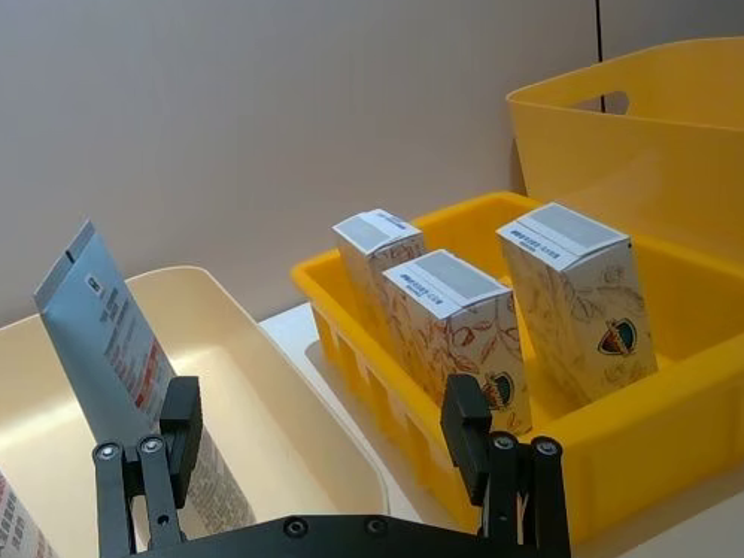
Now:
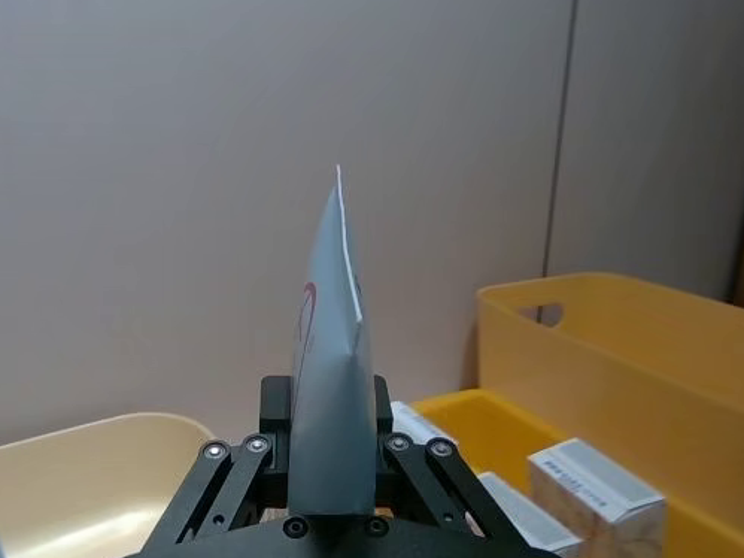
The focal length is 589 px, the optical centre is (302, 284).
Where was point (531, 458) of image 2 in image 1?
[500, 231]
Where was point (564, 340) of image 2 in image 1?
[586, 117]
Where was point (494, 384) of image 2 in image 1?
[539, 191]
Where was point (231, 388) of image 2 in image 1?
[249, 237]
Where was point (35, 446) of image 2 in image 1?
hidden
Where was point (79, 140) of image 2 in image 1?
[27, 21]
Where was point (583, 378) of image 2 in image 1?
[612, 154]
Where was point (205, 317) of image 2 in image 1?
[201, 171]
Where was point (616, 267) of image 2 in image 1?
[706, 34]
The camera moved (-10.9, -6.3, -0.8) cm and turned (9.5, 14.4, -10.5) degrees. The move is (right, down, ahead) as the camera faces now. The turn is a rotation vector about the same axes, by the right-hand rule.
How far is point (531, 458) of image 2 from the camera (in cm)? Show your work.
In image 1: (500, 231)
Lens distortion: small
Corrected for the turn = (500, 231) rotated by (-9.5, -14.4, 10.5) degrees = (343, 351)
Shift in x = 343 - 531 = -188 px
Pixels from centre = 343 - 302 = 41 px
Depth = (focal length × move right - pixels from centre × move ahead) / shift = (589 × (-10.9) - 41 × (-0.8)) / (-188) = (-6420.1 - (-32.8)) / (-188) = -6387.3 / (-188) = 34.0 cm
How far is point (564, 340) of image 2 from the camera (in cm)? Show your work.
In image 1: (586, 117)
Lens distortion: small
Corrected for the turn = (586, 117) rotated by (-9.5, -14.4, 10.5) degrees = (430, 264)
Shift in x = 430 - 564 = -134 px
Pixels from centre = 430 - 302 = 128 px
Depth = (focal length × move right - pixels from centre × move ahead) / shift = (589 × (-10.9) - 128 × (-0.8)) / (-134) = (-6420.1 - (-102.4)) / (-134) = -6317.7 / (-134) = 47.1 cm
